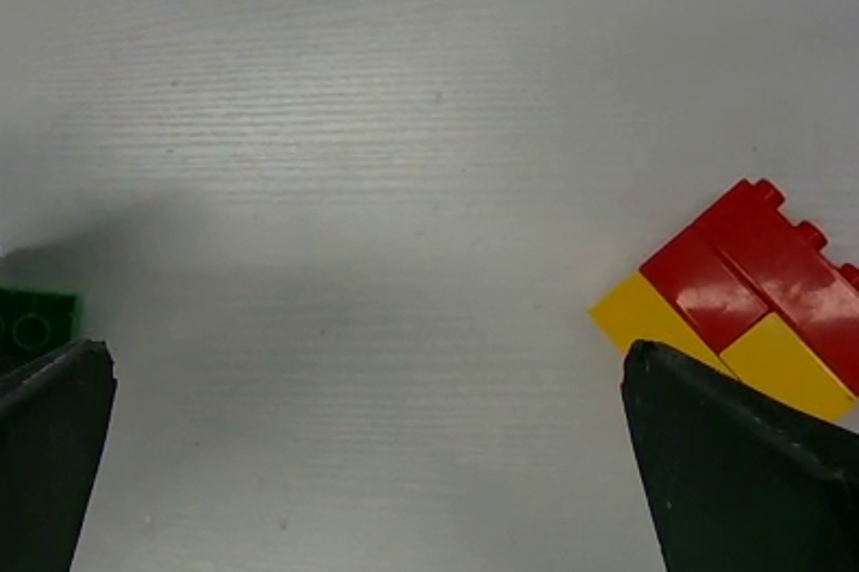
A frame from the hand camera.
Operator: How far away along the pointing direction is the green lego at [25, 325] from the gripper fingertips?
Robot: I'd say 10.2 centimeters.
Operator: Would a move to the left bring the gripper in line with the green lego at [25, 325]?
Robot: yep
